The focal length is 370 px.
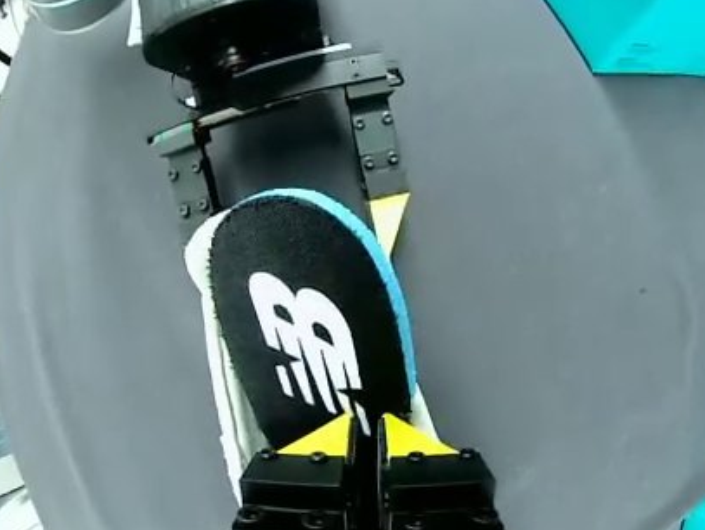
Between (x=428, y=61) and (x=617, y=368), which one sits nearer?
(x=617, y=368)

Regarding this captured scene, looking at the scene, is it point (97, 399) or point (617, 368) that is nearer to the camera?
point (617, 368)

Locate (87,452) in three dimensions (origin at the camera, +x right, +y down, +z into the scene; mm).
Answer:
(-229, 154, 217)

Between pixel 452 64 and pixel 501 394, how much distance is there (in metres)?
0.22

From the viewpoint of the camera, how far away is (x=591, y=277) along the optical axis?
20.0cm

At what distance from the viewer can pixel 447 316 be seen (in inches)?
8.14

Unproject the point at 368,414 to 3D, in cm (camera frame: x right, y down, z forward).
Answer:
(0.5, 4.9, 11.1)

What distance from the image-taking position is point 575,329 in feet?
0.65

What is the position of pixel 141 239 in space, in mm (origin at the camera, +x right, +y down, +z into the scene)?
(-152, -20, 230)

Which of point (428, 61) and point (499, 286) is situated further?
point (428, 61)

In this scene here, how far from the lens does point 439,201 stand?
0.703ft

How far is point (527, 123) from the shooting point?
0.705 ft

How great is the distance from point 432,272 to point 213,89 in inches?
6.25

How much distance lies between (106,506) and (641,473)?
17.51 inches

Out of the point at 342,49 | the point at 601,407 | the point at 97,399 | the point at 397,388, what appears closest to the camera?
the point at 397,388

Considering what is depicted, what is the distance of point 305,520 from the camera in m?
0.07

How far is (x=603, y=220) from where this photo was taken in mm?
203

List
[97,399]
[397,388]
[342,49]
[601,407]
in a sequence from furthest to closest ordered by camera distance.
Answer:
[97,399], [601,407], [342,49], [397,388]

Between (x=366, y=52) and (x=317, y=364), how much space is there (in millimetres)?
135

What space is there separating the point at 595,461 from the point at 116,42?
0.56 metres

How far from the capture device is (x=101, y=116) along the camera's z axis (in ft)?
0.82

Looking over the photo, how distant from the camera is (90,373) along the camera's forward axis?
0.734ft

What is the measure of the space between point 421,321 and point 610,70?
0.832 ft
